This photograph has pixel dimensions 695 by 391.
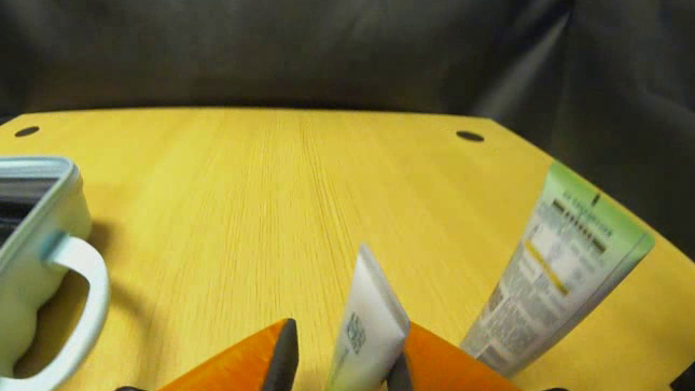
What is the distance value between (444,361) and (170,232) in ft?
0.840

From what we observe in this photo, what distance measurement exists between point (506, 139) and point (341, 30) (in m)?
0.403

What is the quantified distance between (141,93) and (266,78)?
0.258m

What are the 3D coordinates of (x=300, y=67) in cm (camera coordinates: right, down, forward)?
(-9.0, -27.6, 61.0)

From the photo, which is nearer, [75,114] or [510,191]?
[510,191]

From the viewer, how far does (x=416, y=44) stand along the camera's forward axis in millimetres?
625

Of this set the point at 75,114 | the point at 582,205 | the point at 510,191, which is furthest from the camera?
the point at 75,114

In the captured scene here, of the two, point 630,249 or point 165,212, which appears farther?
point 165,212

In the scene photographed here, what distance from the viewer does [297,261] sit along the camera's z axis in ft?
0.873

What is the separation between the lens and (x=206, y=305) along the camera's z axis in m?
0.211

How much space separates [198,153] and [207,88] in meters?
0.249

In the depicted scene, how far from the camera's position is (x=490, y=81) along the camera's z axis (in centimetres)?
70.2

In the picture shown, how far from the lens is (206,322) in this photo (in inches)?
7.78

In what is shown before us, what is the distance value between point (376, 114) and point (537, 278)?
59.4cm

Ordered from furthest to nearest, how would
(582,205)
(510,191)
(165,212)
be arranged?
(510,191)
(165,212)
(582,205)

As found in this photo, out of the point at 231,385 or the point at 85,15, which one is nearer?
the point at 231,385

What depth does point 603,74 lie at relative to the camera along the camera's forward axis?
0.620m

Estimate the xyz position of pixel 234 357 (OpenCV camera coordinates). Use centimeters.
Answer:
(-4.0, 6.5, 10.5)

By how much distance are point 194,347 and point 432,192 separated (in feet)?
1.016

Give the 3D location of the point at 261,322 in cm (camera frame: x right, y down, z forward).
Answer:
(-5.6, 9.5, 20.6)

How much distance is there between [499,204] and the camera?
15.11 inches

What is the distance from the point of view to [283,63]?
59.8cm

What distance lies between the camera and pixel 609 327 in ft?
0.680
